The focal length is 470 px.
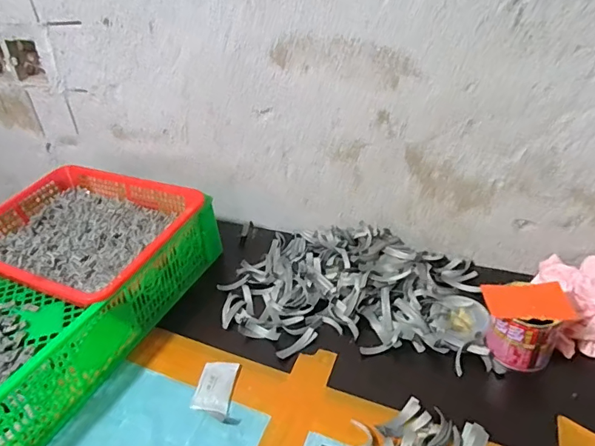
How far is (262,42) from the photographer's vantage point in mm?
596

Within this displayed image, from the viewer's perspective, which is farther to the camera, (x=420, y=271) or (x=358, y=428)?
(x=420, y=271)

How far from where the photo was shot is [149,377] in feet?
1.729

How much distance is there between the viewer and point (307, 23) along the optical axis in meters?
0.563

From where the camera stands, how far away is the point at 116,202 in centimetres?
70.7

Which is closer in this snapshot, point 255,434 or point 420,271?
point 255,434

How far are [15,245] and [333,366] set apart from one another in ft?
1.584

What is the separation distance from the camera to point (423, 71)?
0.546 metres

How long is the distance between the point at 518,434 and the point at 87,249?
1.971 ft

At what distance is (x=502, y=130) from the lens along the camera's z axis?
0.553m

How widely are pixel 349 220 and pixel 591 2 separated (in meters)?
0.376

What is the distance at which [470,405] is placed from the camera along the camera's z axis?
0.546 m

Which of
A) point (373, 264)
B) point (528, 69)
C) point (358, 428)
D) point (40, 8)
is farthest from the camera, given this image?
point (40, 8)

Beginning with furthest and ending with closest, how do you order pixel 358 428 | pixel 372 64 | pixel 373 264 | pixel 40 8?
pixel 40 8 → pixel 373 264 → pixel 372 64 → pixel 358 428

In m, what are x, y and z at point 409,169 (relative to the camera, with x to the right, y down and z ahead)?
(0.145, -0.070, 0.622)

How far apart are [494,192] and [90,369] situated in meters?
0.530

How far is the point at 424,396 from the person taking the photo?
0.538 metres

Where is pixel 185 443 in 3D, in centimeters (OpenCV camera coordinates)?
(-11.3, 22.3, 46.4)

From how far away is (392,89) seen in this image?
1.867ft

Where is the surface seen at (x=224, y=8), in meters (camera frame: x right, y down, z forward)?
(-0.094, -0.273, 0.587)

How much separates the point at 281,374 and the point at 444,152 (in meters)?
0.335

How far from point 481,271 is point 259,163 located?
353mm

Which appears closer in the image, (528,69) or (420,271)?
(528,69)
